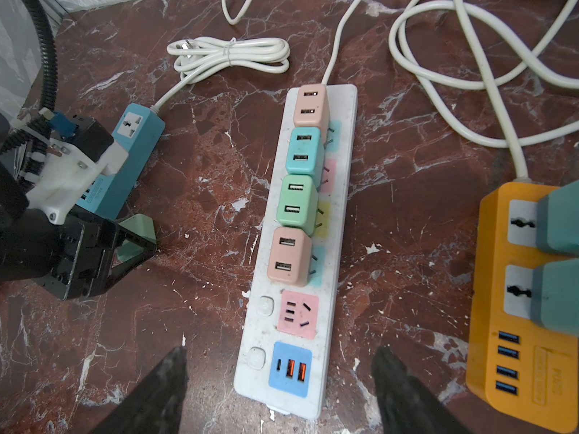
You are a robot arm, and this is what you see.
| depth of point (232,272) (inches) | 10.9 |
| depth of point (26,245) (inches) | 7.1 |
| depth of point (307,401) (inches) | 7.9 |
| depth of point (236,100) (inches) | 13.5 |
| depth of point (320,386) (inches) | 7.9 |
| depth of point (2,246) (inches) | 6.6 |
